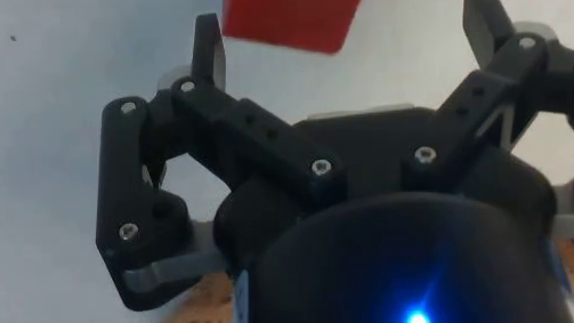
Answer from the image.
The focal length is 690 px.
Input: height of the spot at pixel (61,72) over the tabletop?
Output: Around 0 millimetres
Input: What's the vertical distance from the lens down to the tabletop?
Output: Around 268 millimetres
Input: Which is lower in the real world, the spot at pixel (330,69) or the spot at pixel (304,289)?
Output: The spot at pixel (330,69)
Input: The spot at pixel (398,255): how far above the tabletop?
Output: Around 201 millimetres
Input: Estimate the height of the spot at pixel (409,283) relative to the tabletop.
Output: Around 207 millimetres
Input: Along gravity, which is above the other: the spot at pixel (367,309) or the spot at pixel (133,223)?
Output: The spot at pixel (367,309)
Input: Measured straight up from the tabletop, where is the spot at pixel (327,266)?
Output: Around 201 millimetres
